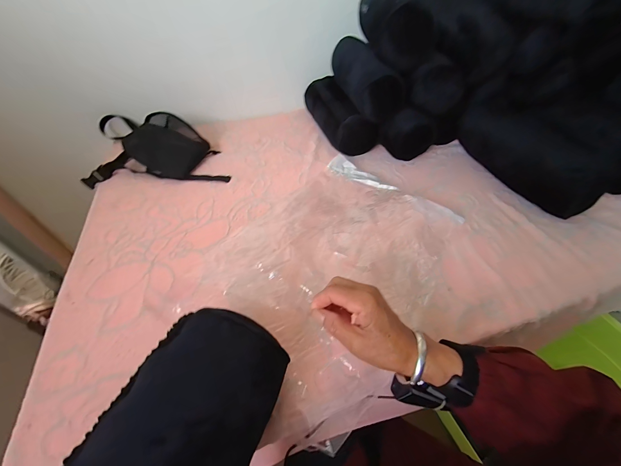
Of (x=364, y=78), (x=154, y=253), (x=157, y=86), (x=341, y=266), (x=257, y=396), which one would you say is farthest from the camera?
(x=157, y=86)

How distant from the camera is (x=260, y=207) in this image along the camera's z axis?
0.557 metres

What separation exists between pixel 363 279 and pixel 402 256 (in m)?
0.085

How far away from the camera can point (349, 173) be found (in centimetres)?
59.3

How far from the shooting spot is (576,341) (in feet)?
2.448

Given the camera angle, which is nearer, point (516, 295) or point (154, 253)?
point (516, 295)

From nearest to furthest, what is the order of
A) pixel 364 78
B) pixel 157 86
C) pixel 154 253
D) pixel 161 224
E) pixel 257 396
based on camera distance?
pixel 257 396, pixel 154 253, pixel 161 224, pixel 364 78, pixel 157 86

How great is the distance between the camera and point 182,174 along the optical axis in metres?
0.621

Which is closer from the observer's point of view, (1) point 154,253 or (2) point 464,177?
(1) point 154,253

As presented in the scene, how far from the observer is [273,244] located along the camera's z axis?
0.373 meters

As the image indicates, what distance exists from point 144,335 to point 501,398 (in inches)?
17.25

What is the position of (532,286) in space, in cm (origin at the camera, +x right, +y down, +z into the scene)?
(36.0, 8.7, 42.7)

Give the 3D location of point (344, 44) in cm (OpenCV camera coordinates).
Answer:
(9.2, -50.5, 70.6)

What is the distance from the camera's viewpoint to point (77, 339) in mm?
367

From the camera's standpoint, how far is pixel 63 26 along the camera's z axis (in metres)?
0.704

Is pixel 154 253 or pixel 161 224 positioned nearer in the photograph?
pixel 154 253

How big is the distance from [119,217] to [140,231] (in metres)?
0.070

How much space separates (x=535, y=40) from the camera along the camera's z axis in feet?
1.910

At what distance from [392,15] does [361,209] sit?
1.180 ft

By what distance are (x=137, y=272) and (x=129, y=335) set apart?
0.112 meters

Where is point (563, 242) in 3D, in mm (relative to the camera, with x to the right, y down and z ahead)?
(467, 18, 486)

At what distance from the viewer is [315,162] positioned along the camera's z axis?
25.96 inches

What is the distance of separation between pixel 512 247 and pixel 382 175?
29.9 centimetres
